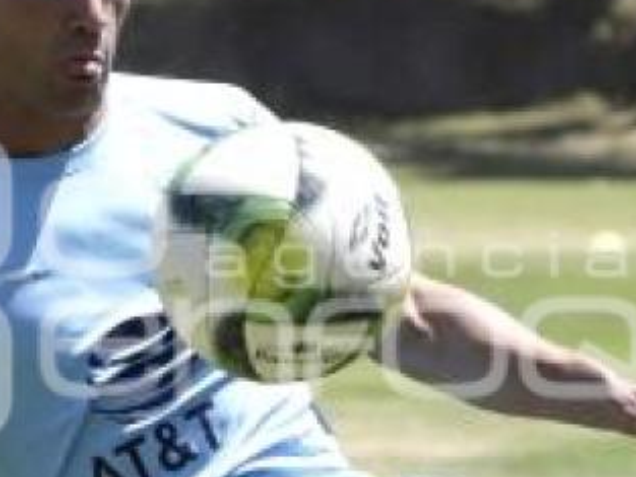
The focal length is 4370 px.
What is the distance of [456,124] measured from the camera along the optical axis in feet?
166

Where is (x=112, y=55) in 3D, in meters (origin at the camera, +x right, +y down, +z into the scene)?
(-0.31, -0.28, 6.64)

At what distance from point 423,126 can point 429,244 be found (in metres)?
18.6

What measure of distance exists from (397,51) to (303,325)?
4628 cm

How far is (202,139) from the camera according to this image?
6602 millimetres

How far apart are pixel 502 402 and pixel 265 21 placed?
45.8 metres

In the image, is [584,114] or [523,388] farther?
[584,114]

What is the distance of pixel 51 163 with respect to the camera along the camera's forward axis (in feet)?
21.4

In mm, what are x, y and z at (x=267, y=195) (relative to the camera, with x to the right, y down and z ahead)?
(-71, -60, 6114)

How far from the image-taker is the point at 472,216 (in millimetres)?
35588

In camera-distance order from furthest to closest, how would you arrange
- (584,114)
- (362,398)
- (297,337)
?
(584,114), (362,398), (297,337)

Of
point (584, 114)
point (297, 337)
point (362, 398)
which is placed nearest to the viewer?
point (297, 337)

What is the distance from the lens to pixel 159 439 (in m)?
6.39

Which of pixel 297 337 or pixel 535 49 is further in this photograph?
pixel 535 49

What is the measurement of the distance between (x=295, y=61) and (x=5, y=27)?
46.0 metres

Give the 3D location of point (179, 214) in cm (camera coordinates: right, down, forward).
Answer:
(-20, -3, 621)

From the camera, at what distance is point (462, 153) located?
46.2 m

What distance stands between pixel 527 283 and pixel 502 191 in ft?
35.9

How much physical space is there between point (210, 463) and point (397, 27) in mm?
46261

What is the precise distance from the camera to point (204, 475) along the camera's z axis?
20.9ft

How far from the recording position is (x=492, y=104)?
51.7 m

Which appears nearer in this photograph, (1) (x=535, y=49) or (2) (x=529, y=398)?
(2) (x=529, y=398)

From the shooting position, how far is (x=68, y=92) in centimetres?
643
